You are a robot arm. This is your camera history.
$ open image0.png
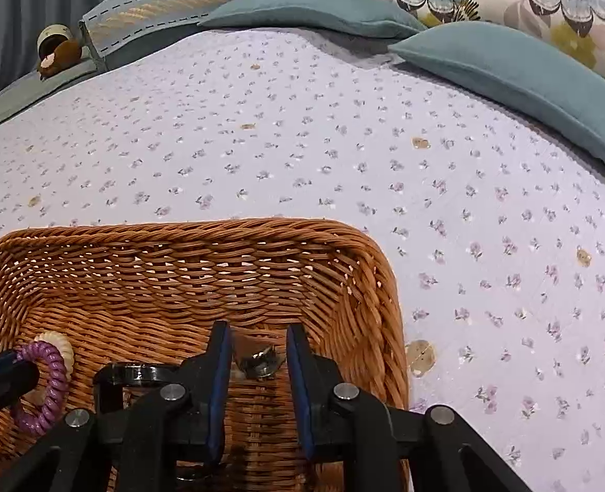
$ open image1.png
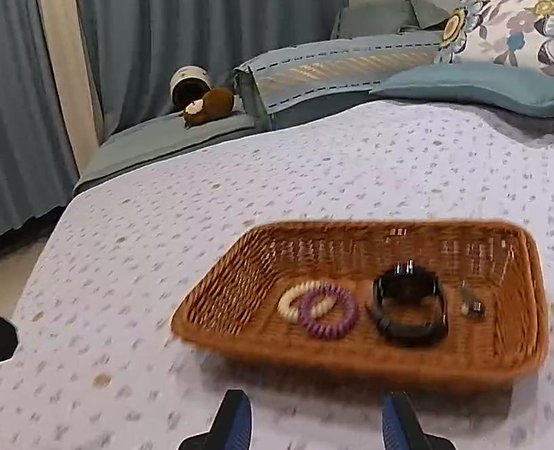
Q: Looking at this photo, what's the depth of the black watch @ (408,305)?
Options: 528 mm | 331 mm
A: 331 mm
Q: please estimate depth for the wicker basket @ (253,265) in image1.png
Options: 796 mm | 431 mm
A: 431 mm
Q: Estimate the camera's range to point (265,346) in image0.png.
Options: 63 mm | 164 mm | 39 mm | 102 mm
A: 164 mm
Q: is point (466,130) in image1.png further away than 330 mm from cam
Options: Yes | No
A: Yes
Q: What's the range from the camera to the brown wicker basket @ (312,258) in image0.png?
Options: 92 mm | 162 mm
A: 162 mm
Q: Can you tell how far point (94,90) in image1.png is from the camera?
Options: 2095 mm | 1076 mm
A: 2095 mm
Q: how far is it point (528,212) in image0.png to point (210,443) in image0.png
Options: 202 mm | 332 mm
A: 332 mm
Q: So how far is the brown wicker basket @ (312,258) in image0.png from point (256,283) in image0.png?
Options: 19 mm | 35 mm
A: 35 mm
